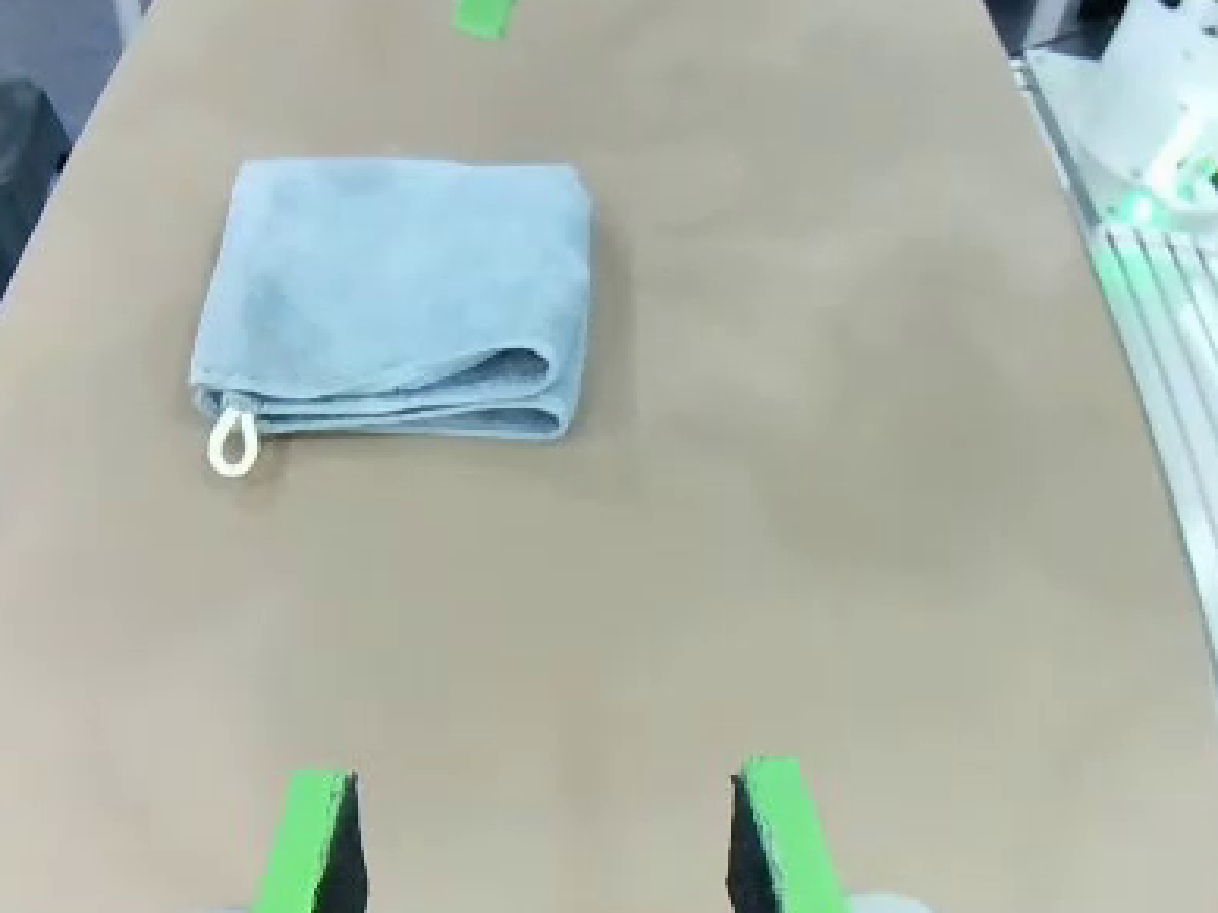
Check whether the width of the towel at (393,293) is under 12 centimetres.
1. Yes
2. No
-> 2
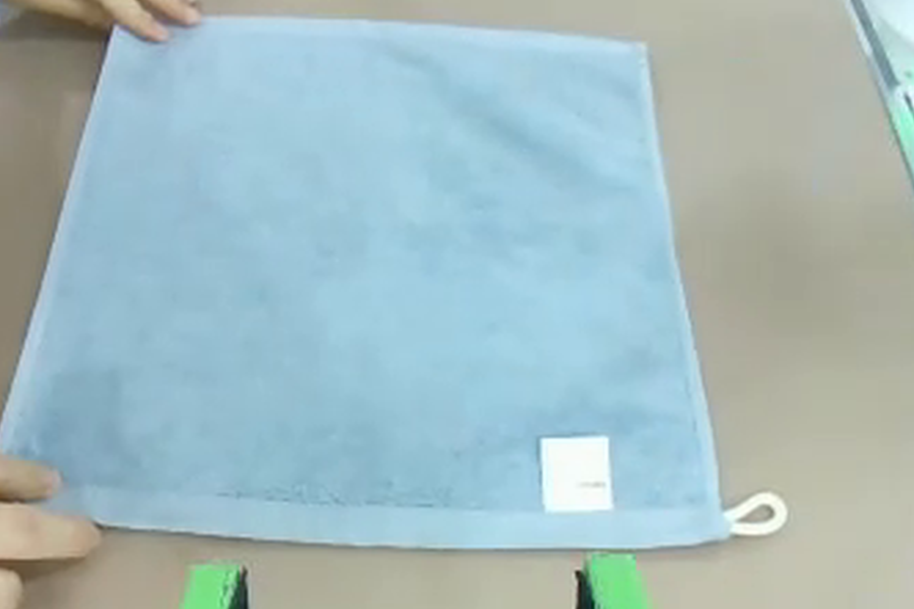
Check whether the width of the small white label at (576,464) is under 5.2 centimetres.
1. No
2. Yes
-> 2
